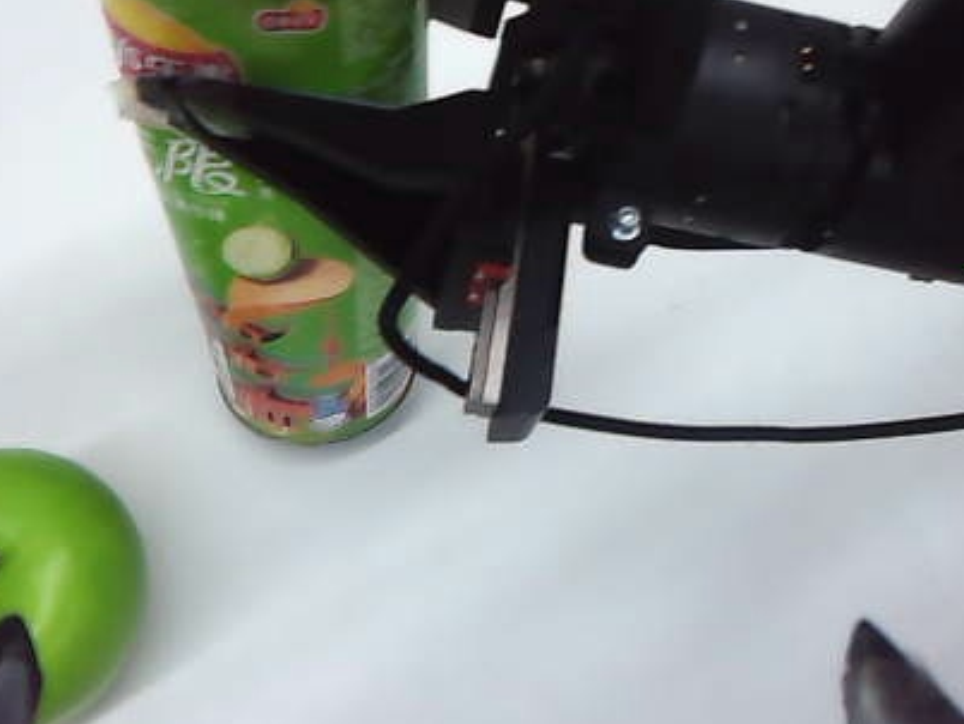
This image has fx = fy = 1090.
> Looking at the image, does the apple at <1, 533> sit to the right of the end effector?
No.
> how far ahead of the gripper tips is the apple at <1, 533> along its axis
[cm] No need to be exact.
About 15 cm.
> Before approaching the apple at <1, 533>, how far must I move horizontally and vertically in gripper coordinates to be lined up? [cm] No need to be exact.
Left 14 cm, down 13 cm.
